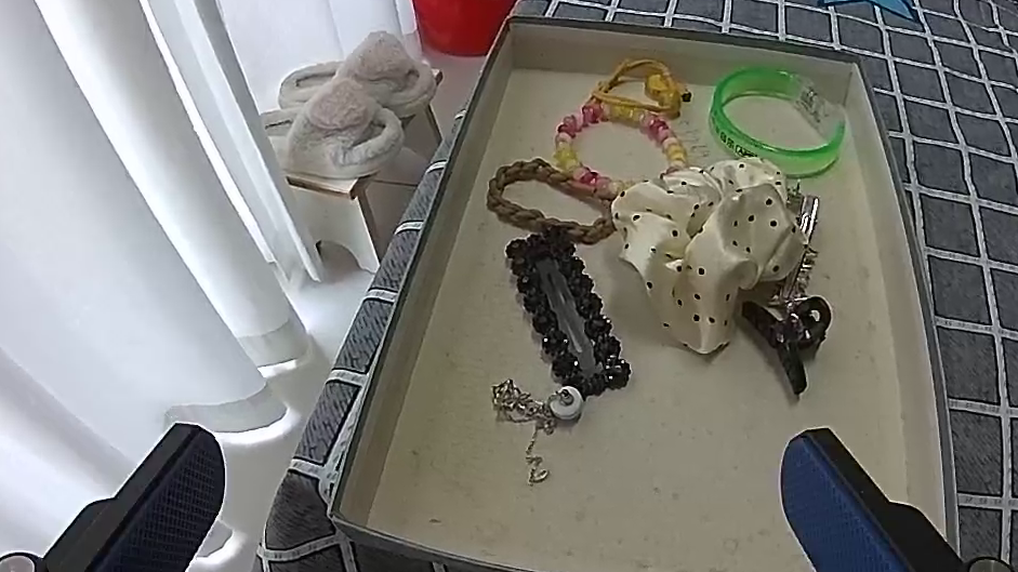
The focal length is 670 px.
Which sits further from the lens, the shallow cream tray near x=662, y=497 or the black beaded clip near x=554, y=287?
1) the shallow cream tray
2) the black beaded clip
2)
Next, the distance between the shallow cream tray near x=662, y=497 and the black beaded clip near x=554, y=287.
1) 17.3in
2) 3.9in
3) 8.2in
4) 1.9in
2)
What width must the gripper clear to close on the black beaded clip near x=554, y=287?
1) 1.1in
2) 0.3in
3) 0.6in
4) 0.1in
1)
